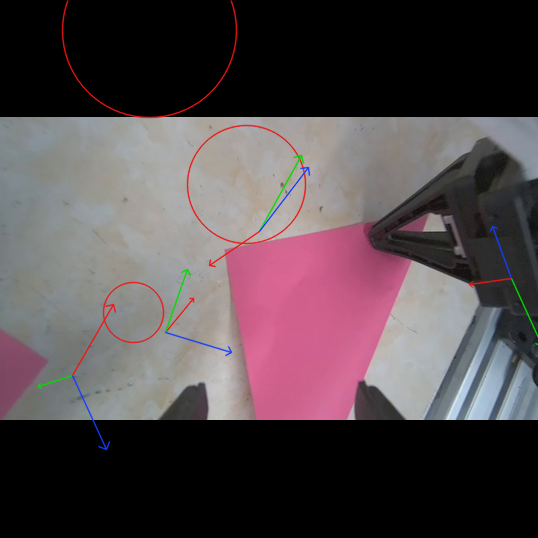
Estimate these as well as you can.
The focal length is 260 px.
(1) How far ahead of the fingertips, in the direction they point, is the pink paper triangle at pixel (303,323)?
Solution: The fingertips would draw even with the pink paper triangle at pixel (303,323) after a forward move of 88mm.
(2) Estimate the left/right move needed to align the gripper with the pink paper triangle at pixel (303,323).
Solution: The side offset from the fingertips to the pink paper triangle at pixel (303,323) works out to 25mm right.
